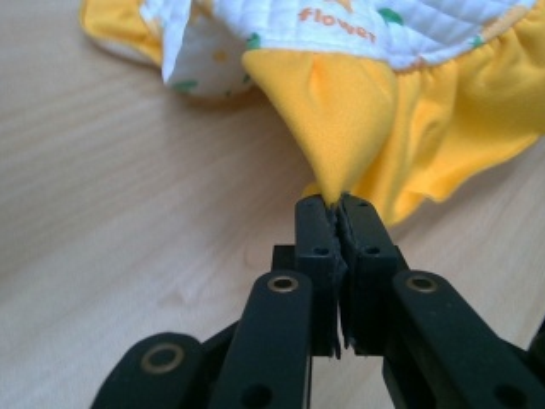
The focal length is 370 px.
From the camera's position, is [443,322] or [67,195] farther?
[67,195]

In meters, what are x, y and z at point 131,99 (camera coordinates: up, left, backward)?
(0.059, 0.078, -0.211)

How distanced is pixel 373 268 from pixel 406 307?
13mm

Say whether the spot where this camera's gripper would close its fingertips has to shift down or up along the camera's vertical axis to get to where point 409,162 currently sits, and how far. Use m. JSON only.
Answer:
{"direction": "up", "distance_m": 0.027}

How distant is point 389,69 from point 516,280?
0.14m

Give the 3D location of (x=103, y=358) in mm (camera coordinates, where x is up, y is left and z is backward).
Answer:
(-60, 66, -147)

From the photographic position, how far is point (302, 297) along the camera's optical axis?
0.07 m

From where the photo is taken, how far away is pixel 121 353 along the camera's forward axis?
14.9cm

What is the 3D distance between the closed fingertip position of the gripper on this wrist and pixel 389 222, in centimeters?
6.9

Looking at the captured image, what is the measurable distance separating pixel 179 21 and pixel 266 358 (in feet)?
0.66

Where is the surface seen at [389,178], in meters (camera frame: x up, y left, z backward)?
(0.012, -0.051, -0.160)

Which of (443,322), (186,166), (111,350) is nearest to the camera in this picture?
(443,322)

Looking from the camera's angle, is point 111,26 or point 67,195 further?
point 111,26

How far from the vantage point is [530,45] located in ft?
0.56

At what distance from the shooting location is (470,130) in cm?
19.1

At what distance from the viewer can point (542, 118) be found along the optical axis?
187mm

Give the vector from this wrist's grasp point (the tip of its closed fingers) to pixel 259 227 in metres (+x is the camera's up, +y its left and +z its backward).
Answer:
(-0.004, 0.022, -0.076)

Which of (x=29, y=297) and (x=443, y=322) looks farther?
(x=29, y=297)

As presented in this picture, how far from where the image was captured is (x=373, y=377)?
0.16 metres

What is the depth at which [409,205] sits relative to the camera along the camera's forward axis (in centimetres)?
17.8

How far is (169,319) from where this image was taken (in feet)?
0.52

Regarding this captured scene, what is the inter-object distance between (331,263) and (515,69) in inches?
6.36

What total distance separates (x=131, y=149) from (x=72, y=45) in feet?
0.27

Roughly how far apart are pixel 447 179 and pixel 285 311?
15.6cm

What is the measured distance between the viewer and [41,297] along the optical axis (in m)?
0.15

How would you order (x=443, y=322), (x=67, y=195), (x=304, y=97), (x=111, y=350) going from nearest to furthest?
(x=443, y=322)
(x=304, y=97)
(x=111, y=350)
(x=67, y=195)

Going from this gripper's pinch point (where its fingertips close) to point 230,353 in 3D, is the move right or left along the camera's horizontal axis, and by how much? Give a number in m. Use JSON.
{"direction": "left", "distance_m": 0.022}
